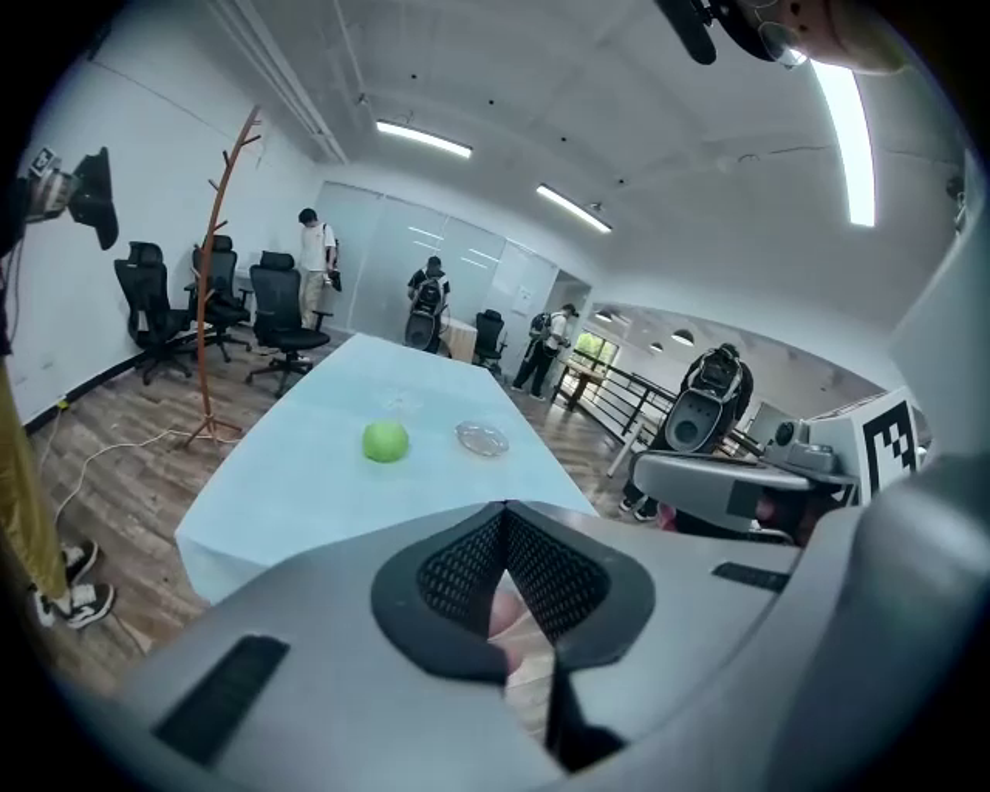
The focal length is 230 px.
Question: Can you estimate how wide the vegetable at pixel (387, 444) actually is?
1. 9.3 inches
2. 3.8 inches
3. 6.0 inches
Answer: 2. 3.8 inches

